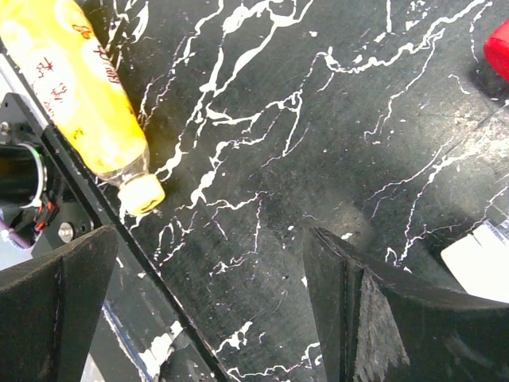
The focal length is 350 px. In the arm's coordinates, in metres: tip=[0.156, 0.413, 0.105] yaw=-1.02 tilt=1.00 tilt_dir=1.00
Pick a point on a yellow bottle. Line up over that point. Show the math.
Yellow bottle: pixel (56, 52)
Going straight down, the gripper lands at: (287, 218)
Gap right in the image ≈ -0.146 m
Gap up in the image ≈ 0.117 m
Image right, in the arm's axes = (cos(yaw), sin(yaw)) = (cos(-1.02), sin(-1.02)) = (0.523, -0.852)
Image up, in the arm's axes = (-sin(yaw), cos(yaw)) = (0.852, 0.523)
Move = gap right * image right + gap up * image up = -0.146 * (0.523, -0.852) + 0.117 * (0.852, 0.523) = (0.023, 0.186) m
Goal = tip + move = (0.156, 0.413) + (0.023, 0.186) = (0.179, 0.599) m
Length of the move = sqrt(0.023^2 + 0.186^2) = 0.187 m
Lined up before the move (within 0.02 m)? 0.187 >= 0.02, so no
